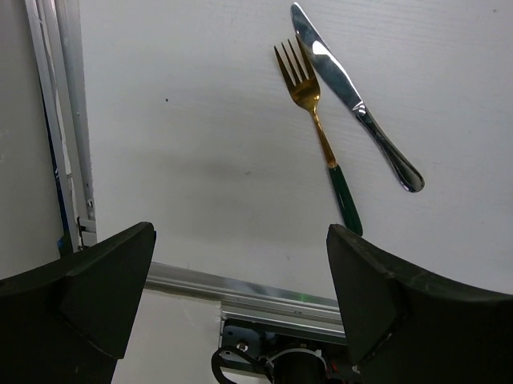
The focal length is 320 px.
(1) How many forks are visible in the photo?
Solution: One.
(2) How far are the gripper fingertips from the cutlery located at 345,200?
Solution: approx. 168 millimetres
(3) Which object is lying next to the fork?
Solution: A knife.
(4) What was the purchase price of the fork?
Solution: The photo cannot show that.
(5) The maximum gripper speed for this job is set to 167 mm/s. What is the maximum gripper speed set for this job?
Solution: 167 mm/s.
